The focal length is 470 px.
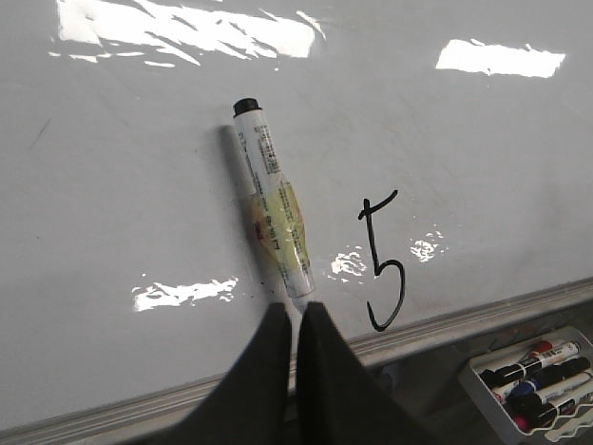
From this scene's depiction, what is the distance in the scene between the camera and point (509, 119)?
37.2 centimetres

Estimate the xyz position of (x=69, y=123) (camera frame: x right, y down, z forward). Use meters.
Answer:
(-0.106, -0.046, 0.219)

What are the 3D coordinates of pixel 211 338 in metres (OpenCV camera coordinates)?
(-0.044, 0.060, 0.246)

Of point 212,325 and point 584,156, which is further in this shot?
point 584,156

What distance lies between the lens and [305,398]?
0.097 meters

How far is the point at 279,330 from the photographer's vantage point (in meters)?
0.097

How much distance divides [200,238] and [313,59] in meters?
0.131

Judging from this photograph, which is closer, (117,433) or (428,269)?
(117,433)

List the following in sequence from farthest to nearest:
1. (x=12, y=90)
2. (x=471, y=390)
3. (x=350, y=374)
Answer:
(x=471, y=390) > (x=12, y=90) > (x=350, y=374)

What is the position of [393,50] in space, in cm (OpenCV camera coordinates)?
(6.7, -11.8, 31.8)

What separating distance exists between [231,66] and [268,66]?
2.3 centimetres

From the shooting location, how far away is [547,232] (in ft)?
1.267

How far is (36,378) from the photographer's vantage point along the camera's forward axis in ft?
0.688

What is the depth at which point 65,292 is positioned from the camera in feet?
0.708

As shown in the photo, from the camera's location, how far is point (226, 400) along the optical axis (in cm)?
7.3

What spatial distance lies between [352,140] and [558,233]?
0.214 meters

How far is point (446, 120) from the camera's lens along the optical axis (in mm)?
338

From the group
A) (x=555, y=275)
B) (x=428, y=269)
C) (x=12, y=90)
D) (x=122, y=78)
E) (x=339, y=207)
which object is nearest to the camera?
(x=12, y=90)

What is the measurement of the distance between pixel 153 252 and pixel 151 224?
14 mm

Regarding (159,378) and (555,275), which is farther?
(555,275)

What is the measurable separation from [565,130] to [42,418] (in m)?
0.428

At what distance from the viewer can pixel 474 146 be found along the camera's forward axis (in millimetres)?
351

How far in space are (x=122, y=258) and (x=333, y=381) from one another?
173 mm
